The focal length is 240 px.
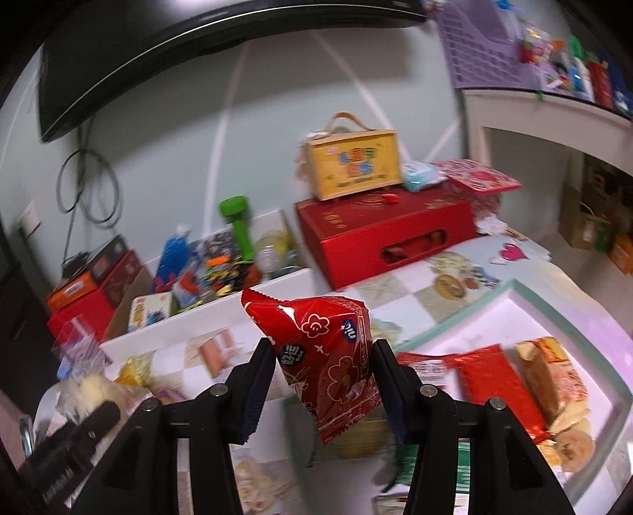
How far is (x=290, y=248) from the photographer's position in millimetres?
484

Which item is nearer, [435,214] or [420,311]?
[420,311]

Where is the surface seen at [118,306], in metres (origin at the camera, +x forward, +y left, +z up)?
(0.397, 0.446, -0.060)

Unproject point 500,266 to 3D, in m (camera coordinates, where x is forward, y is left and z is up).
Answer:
(0.287, -0.266, 0.020)

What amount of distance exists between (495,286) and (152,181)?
0.710 meters

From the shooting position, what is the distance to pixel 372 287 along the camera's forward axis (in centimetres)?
31.8

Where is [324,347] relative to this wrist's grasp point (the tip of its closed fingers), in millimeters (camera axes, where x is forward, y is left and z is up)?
(-28, -1, 8)

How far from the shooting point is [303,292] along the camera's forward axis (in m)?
0.339

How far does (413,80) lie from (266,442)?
0.813 m

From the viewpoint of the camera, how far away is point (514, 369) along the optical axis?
0.157 metres

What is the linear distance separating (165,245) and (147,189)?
161 mm

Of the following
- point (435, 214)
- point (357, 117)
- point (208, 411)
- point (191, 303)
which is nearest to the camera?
point (208, 411)

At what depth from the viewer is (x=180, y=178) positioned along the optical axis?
0.473m

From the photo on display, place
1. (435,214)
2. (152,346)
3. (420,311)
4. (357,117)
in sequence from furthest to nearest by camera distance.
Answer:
(357,117) → (435,214) → (152,346) → (420,311)

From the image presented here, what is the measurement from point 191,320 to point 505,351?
1.292ft

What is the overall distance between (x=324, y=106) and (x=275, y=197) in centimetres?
25.8

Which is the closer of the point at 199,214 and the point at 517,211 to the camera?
the point at 199,214

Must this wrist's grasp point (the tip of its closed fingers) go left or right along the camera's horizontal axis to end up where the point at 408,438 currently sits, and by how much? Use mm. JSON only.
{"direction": "right", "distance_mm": 27}

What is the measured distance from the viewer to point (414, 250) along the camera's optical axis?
1.359 ft

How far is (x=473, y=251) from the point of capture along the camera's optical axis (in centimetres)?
33.2

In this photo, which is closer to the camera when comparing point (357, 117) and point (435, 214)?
point (435, 214)

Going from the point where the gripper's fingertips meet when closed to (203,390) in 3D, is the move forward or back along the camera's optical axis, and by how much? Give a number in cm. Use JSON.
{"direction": "forward", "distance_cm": 10.8}

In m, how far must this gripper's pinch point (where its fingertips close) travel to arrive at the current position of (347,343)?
0.030

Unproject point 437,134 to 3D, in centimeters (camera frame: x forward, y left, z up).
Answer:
(56.6, -34.6, 42.7)

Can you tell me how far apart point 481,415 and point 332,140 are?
1.610 feet

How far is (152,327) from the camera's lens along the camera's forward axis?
30.1 cm

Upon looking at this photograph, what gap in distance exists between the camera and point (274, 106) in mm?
446
